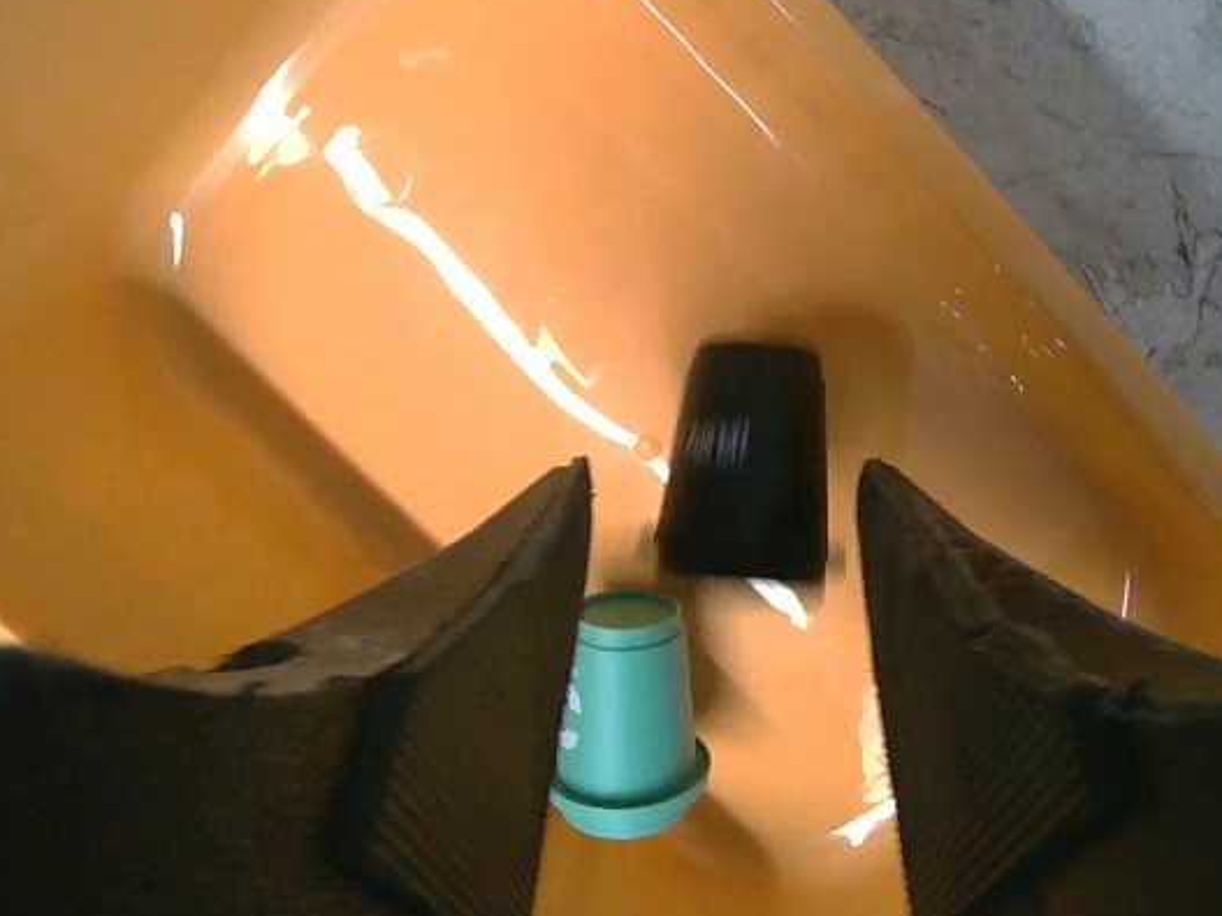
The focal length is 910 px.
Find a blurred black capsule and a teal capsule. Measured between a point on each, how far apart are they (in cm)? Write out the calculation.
Blurred black capsule: at (745, 458), depth ≈ 16.8 cm
Teal capsule: at (622, 710), depth ≈ 18.5 cm
Offset in the image plane ≈ 5.9 cm
Depth offset = 18.5 - 16.8 = 1.7 cm
Straight-line distance = sqrt(offset in the image plane^2 + depth offset^2) = sqrt(5.9^2 + 1.7^2) = 6.1 cm
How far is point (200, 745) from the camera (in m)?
0.046
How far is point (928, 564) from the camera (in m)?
0.099
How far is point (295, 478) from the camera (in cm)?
20.2
